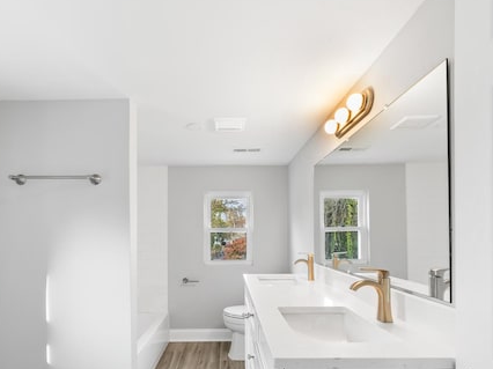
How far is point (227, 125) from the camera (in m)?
2.723
